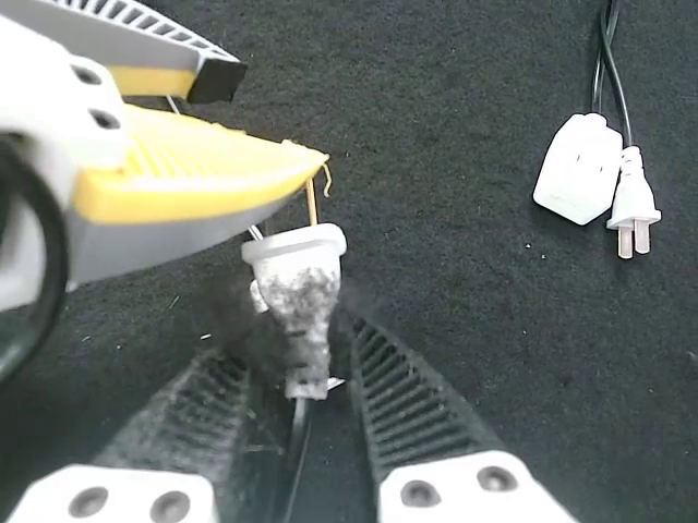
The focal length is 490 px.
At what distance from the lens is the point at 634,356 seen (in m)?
0.22

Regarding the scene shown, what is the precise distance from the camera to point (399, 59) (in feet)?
0.85

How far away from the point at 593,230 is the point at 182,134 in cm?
21.2

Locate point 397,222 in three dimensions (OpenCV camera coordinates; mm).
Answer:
(25, -15, 229)

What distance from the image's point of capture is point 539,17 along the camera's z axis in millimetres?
286

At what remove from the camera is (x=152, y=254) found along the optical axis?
90mm

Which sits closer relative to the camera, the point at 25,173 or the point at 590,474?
the point at 25,173

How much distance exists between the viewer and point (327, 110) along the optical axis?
0.24 metres

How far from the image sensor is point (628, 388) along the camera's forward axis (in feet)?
0.72

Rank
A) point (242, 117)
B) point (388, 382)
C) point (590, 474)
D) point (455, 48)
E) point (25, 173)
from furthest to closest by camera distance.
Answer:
point (455, 48) → point (242, 117) → point (590, 474) → point (388, 382) → point (25, 173)

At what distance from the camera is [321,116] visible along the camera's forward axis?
0.24 m

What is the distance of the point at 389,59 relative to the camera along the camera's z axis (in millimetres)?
259

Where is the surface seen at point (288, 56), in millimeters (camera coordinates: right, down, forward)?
(-27, -99, 249)

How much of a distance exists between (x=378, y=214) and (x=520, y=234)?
6.9 cm

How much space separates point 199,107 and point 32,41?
161mm

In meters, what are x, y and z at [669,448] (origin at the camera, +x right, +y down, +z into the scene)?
(0.140, 0.083, 0.212)

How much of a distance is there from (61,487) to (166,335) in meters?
0.13

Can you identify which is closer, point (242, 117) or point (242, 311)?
point (242, 311)

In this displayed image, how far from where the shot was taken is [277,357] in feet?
0.37

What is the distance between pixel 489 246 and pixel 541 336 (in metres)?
0.05

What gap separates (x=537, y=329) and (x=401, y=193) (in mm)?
87

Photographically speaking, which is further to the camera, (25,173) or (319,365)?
(319,365)

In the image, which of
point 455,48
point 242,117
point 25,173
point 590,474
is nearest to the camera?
point 25,173
